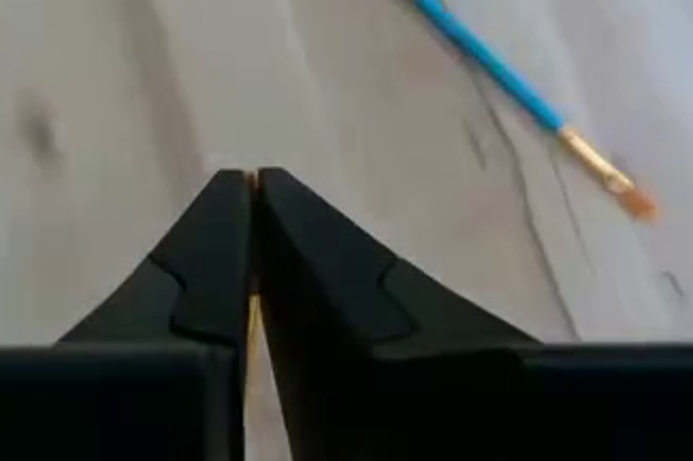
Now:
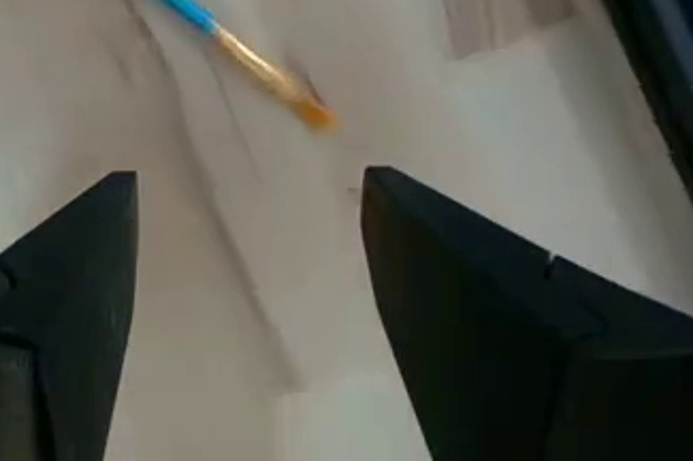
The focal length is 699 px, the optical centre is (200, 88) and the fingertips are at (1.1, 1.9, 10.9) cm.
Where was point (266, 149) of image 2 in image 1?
[596, 234]
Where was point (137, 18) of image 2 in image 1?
[490, 111]
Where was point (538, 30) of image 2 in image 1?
out of view
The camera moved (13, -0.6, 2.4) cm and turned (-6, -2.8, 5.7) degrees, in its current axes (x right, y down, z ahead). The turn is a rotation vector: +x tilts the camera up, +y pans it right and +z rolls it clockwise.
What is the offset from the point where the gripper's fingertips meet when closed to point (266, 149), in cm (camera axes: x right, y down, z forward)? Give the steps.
In image 1: (596, 234)
Lens distortion: small
Without the rotation = (596, 234) rotated by (6, 2.8, -5.7) degrees = (646, 120)
Shift in x = 646 - 266 = 380 px
Pixels from centre = 646 - 200 = 446 px
Depth = (focal length * move right - pixels from centre * move ahead) / shift = (699 * 13 - 446 * 2.4) / 380 = (9087 - 1070.4) / 380 = 8016.6 / 380 = 21.1 cm
Right of the camera = (x - centre x) * depth / focal length = (266 - 200) * 21.1 / 699 = 2.0 cm
Down from the camera = (y - centre y) * depth / focal length = (149 - 88) * 21.1 / 699 = 1.8 cm
Offset = (right, down, depth) - fingertips = (2.0, 1.8, 21.1) - (1.1, 1.9, 10.9) = (0.9, -0.1, 10.2) cm
If I closed now, would that point be between the fingertips? no
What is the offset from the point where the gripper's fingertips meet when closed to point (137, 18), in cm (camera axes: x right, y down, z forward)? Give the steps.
In image 1: (490, 111)
Lens distortion: small
Without the rotation = (490, 111) rotated by (6, 2.8, -5.7) degrees = (529, 6)
Shift in x = 529 - 137 = 392 px
Pixels from centre = 529 - 200 = 329 px
Depth = (focal length * move right - pixels from centre * move ahead) / shift = (699 * 13 - 329 * 2.4) / 392 = (9087 - 789.6) / 392 = 8297.4 / 392 = 21.2 cm
Right of the camera = (x - centre x) * depth / focal length = (137 - 200) * 21.2 / 699 = -1.9 cm
Down from the camera = (y - centre y) * depth / focal length = (18 - 88) * 21.2 / 699 = -2.1 cm
Offset = (right, down, depth) - fingertips = (-1.9, -2.1, 21.2) - (1.1, 1.9, 10.9) = (-3.0, -4.0, 10.3) cm
If I closed now, would that point be between the fingertips? no
